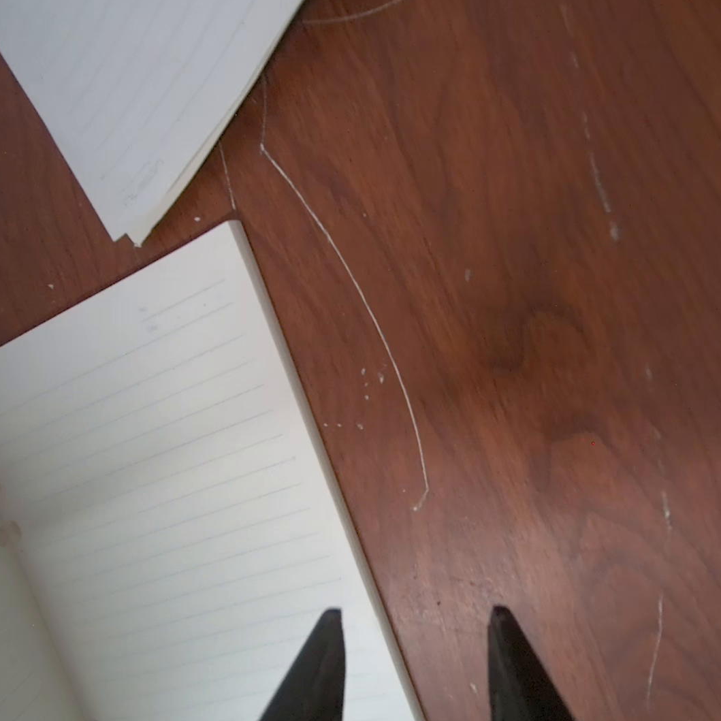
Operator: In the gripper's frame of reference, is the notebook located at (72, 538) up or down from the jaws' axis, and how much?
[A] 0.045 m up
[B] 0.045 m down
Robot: B
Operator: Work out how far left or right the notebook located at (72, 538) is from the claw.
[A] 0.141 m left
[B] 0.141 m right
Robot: A
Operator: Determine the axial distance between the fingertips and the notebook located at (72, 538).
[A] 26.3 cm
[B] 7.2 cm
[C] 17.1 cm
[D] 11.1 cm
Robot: B
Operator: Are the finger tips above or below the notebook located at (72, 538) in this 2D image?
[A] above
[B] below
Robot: B
